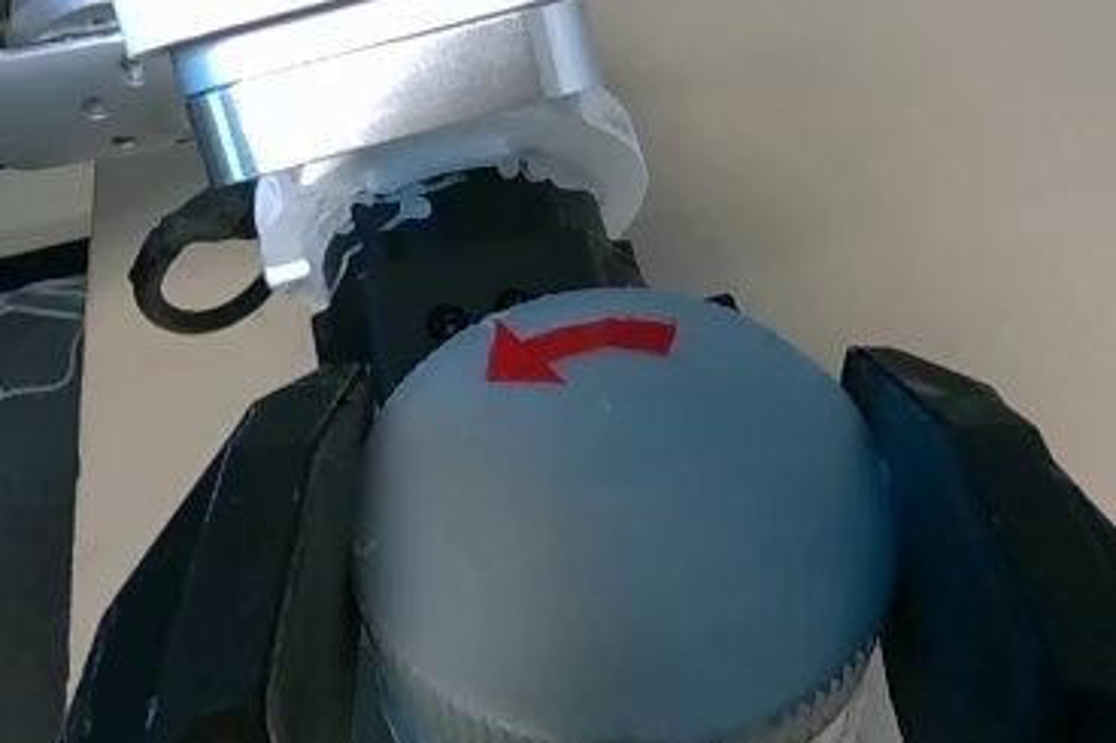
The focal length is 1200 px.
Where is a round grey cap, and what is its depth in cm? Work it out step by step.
Pixel: (626, 526)
Edge pixels: (359, 547), (890, 547)
Span in the image = 890 - 359 = 531 px
True span ≈ 4.6 cm
Distance = focal length · true span / span in the image = 1200 · 4.6 / 531 = 10.4 cm
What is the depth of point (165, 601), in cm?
8.6
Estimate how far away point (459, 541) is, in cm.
10.2
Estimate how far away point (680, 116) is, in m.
0.397
